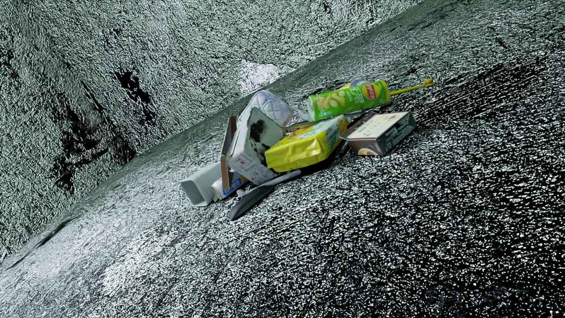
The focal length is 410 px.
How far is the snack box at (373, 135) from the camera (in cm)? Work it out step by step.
Edge pixels: (354, 154), (408, 111)
Actual size across the view ≈ 15.3 cm
Apparent size = sqrt((408 - 354)^2 + (154 - 111)^2) = 69 px
Depth = focal length * actual size / apparent size = 410 * 15.3 / 69 = 90.9 cm
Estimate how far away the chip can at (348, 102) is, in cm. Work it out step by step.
Edge pixels: (307, 109), (389, 91)
Actual size across the view ≈ 23.0 cm
Apparent size = sqrt((389 - 307)^2 + (109 - 91)^2) = 84 px
Depth = focal length * actual size / apparent size = 410 * 23.0 / 84 = 112.3 cm
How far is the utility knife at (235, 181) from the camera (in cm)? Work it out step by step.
Edge pixels: (239, 173), (214, 201)
Actual size across the view ≈ 11.0 cm
Apparent size = sqrt((239 - 214)^2 + (201 - 173)^2) = 38 px
Depth = focal length * actual size / apparent size = 410 * 11.0 / 38 = 118.7 cm
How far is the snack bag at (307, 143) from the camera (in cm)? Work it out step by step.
Edge pixels: (264, 155), (349, 123)
Actual size across the view ≈ 23.3 cm
Apparent size = sqrt((349 - 264)^2 + (155 - 123)^2) = 91 px
Depth = focal length * actual size / apparent size = 410 * 23.3 / 91 = 105.0 cm
